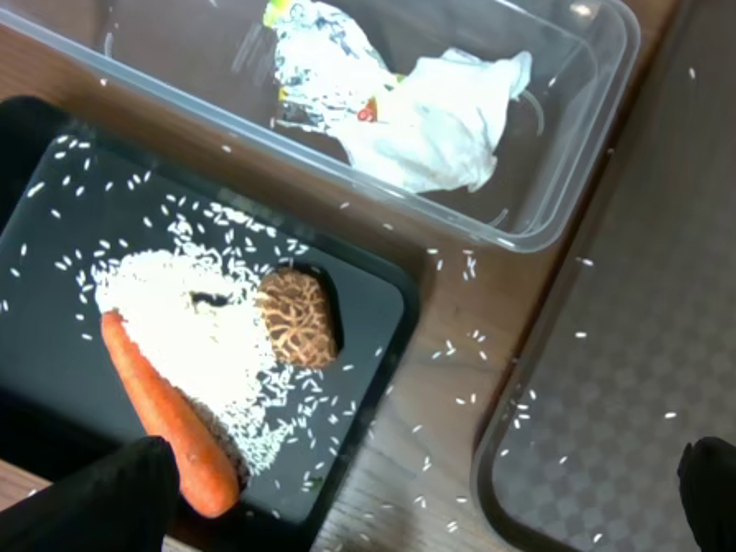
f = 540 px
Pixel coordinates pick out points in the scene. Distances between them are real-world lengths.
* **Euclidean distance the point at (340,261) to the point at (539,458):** 17.7 centimetres
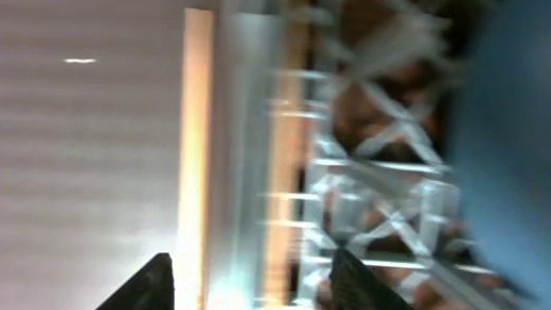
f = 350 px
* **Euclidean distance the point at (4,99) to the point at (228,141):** 13.4 centimetres
